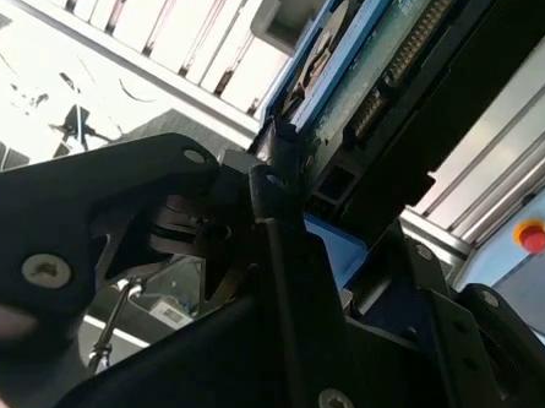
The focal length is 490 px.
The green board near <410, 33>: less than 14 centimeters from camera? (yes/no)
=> Yes.
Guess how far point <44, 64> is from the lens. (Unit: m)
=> 1.371 meters.
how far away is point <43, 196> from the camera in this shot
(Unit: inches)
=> 3.2 inches.
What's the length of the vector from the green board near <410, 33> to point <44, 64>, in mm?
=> 1471 millimeters.
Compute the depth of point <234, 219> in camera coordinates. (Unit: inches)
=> 4.5 inches.
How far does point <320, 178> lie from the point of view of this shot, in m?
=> 0.121 meters.
